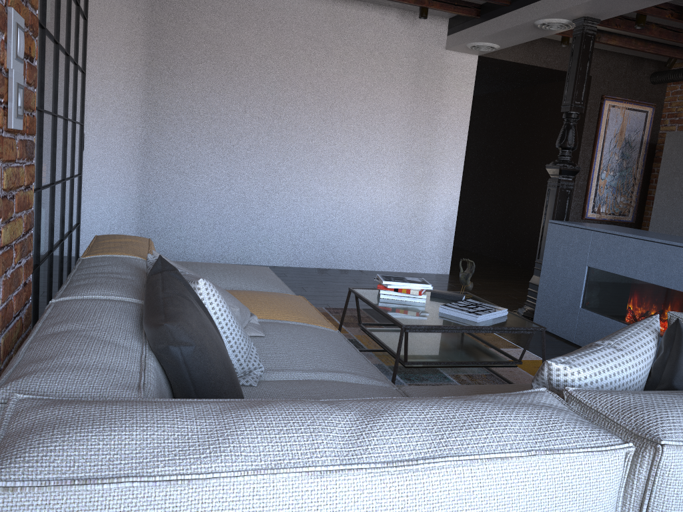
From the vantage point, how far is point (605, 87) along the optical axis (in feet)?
22.8

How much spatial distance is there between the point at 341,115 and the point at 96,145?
2.37 metres

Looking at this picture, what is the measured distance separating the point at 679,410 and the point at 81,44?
4297 millimetres

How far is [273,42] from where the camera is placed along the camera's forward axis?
573 centimetres

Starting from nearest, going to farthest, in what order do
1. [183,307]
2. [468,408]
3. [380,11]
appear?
1. [468,408]
2. [183,307]
3. [380,11]

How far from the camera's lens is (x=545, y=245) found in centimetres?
454

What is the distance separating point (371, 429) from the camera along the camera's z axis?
0.95 m

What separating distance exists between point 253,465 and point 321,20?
565 cm

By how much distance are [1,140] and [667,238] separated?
12.2ft

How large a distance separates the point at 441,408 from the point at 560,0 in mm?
4377

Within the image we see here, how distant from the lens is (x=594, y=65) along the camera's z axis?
6.84 meters

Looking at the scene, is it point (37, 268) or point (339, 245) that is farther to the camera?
point (339, 245)

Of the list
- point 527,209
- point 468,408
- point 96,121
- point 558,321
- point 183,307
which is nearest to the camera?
point 468,408

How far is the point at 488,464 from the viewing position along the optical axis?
0.94 meters

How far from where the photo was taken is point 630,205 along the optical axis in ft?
23.9

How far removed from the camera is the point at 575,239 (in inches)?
166

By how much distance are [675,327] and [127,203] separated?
506 centimetres

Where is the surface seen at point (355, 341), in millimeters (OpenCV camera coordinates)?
(90, 509, 3704)

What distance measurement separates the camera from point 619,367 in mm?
1387

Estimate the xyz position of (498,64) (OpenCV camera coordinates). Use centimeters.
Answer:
(179, -223, 675)

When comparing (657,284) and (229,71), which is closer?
(657,284)

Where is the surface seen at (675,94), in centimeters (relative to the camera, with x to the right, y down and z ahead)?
(400, -198, 709)

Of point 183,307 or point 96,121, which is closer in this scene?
point 183,307
